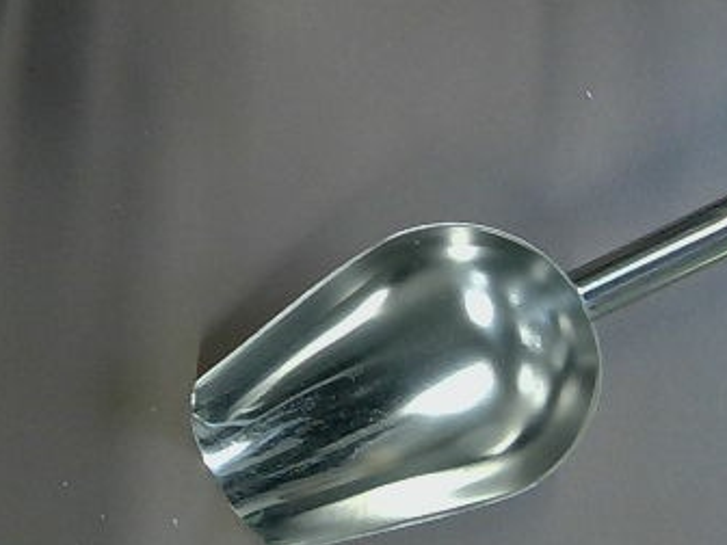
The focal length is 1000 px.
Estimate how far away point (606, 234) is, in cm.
37.9
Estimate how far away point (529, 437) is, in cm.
34.2
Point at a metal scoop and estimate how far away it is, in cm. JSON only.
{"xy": [423, 386], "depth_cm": 35.1}
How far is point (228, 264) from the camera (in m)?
0.379
